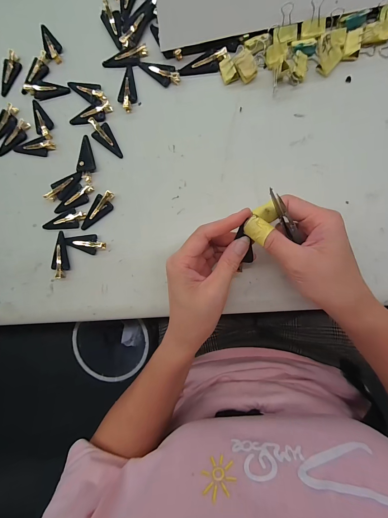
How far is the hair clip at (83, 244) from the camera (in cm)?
31.1
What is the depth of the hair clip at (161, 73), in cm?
30.7
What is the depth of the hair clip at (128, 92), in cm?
31.3
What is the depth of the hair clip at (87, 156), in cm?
31.8
